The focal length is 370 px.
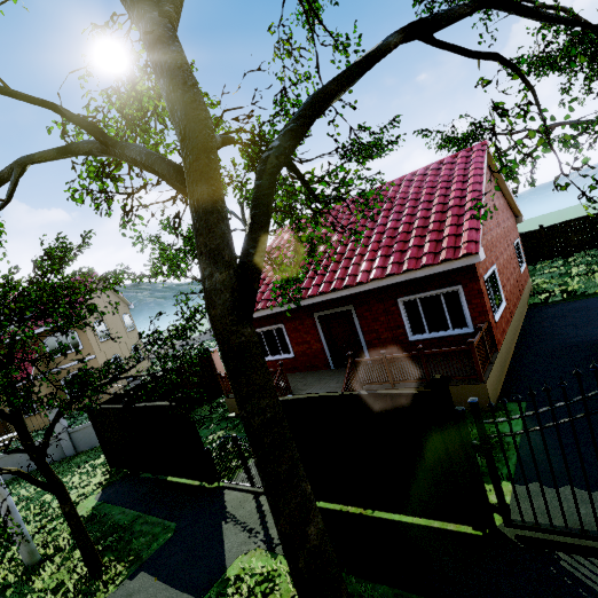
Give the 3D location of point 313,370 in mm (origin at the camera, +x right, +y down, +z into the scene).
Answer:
(620, 2808, 14303)

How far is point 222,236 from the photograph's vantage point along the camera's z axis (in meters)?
3.99

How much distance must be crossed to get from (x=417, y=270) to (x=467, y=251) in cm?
146

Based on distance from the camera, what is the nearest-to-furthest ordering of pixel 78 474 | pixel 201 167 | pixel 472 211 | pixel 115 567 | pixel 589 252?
pixel 201 167
pixel 115 567
pixel 472 211
pixel 78 474
pixel 589 252

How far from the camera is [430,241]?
10.5 meters

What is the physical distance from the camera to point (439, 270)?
384 inches

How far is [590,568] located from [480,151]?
12.2 meters

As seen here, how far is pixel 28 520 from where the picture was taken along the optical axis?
12.3 meters

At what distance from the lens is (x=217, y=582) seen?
6632 mm

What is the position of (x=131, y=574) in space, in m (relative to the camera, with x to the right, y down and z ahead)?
(-3.44, 5.71, 7.74)

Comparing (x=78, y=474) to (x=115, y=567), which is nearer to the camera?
(x=115, y=567)

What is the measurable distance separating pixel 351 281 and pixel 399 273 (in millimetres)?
1708

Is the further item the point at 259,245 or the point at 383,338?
the point at 383,338

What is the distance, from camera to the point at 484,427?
5.17 meters

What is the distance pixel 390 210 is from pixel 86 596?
13.6 m

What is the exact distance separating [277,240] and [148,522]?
12.7m

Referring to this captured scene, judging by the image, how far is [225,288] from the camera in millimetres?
3940

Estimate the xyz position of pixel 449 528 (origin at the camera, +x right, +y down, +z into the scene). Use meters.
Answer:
(2.53, 3.83, 5.84)

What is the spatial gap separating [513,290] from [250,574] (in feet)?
41.4

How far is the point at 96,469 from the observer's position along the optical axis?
14.6 metres

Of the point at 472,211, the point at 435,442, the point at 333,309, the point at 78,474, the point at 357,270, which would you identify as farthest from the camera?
the point at 78,474

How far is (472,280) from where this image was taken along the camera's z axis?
32.4 feet

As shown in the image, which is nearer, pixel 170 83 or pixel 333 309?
pixel 170 83
